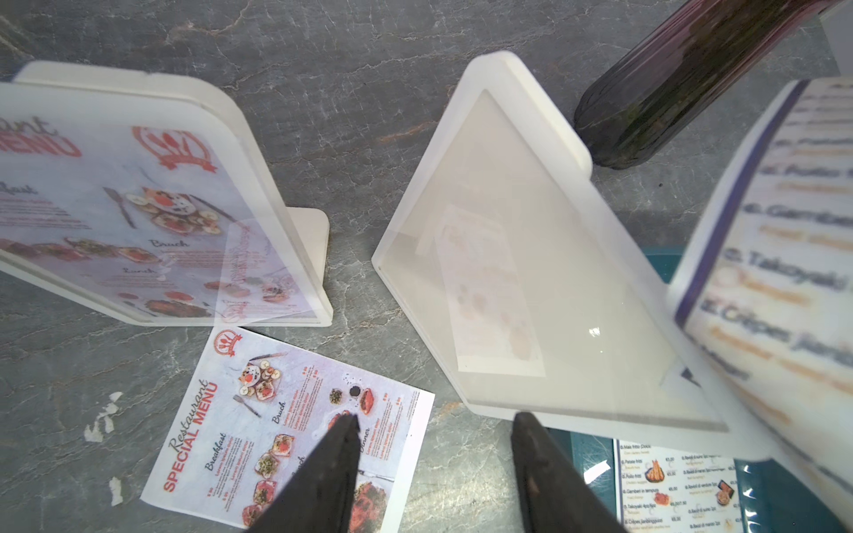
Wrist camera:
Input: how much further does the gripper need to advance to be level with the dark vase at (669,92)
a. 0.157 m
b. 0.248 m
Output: b
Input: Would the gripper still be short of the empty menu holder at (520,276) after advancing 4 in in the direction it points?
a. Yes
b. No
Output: b
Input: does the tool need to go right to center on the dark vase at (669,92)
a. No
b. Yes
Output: b
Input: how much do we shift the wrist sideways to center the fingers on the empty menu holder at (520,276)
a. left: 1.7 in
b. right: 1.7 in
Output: b
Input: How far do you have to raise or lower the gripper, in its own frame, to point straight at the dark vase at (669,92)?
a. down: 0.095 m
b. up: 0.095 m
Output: b
